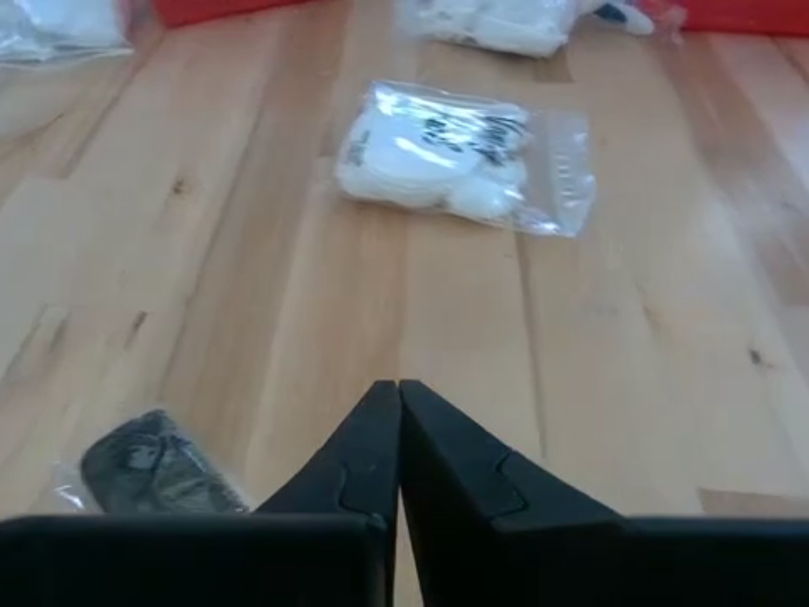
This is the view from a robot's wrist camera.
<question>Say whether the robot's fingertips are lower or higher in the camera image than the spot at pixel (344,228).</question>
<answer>lower</answer>
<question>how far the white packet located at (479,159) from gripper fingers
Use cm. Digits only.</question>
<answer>15.0</answer>
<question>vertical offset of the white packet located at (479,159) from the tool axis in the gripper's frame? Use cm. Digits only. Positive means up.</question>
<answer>3.6</answer>
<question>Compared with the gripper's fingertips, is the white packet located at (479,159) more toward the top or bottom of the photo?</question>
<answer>top</answer>
